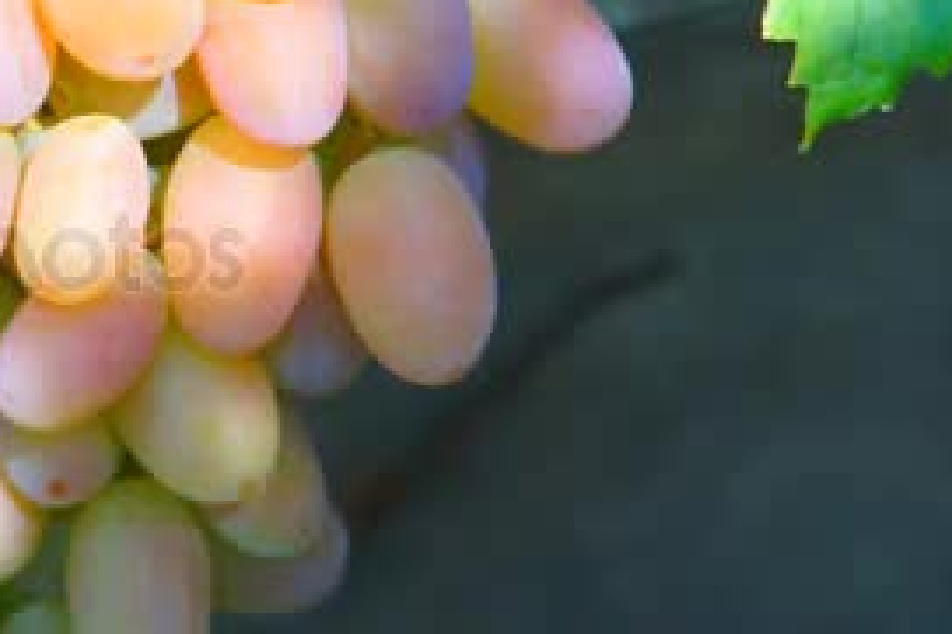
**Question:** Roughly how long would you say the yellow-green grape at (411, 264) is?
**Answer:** Looks like 2.8 cm.

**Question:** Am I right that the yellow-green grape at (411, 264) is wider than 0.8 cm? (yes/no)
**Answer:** Yes.

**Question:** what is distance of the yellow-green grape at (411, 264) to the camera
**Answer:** That's 48.8 cm.

